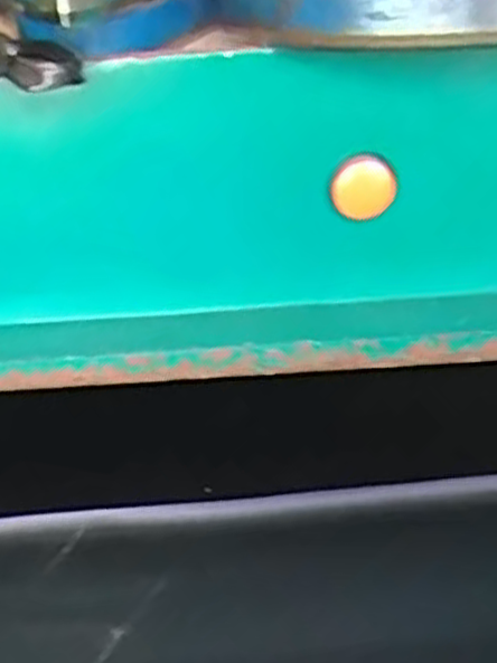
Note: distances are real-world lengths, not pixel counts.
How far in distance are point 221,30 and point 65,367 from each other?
0.804 feet

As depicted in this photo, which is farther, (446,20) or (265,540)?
(265,540)

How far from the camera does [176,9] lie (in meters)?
0.56

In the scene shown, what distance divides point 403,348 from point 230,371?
118mm

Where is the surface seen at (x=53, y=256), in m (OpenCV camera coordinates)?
(-0.175, -0.067, 0.747)

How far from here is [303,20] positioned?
493mm

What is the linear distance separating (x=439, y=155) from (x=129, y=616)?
64.9 centimetres

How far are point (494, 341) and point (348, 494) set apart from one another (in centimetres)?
14.3

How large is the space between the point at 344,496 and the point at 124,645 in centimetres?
18.1

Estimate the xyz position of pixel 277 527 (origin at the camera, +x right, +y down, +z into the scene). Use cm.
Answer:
(1.9, 12.9, 54.6)

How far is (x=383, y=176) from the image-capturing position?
54.9 centimetres

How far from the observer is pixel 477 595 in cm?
48.6

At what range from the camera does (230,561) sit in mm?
527

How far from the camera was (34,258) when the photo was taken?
2.412ft

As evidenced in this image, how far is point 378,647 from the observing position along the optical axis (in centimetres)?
47.2

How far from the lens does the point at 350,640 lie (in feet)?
1.56

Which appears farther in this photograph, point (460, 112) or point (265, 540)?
point (460, 112)

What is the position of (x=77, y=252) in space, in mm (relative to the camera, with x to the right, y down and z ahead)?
(-156, -72, 761)

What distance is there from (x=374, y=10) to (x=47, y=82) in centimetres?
18.1

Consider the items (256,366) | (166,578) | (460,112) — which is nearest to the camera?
(166,578)

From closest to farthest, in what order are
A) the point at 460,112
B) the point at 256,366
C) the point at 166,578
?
the point at 166,578
the point at 256,366
the point at 460,112

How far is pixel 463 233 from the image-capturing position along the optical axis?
105.9 centimetres

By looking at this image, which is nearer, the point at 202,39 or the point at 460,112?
the point at 202,39
